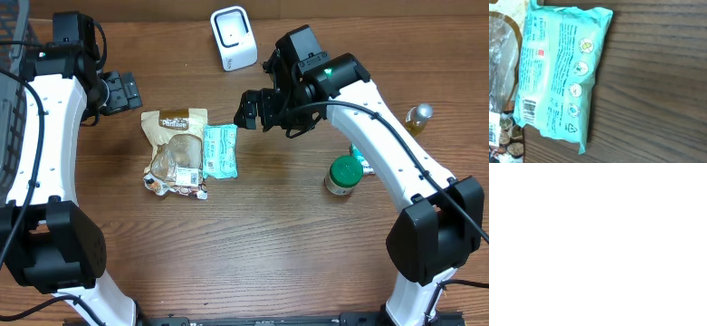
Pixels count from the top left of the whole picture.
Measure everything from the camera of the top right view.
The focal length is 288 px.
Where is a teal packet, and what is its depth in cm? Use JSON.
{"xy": [559, 75], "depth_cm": 24.5}
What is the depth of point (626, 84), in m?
0.245
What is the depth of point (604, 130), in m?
0.261
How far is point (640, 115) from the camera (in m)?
0.244
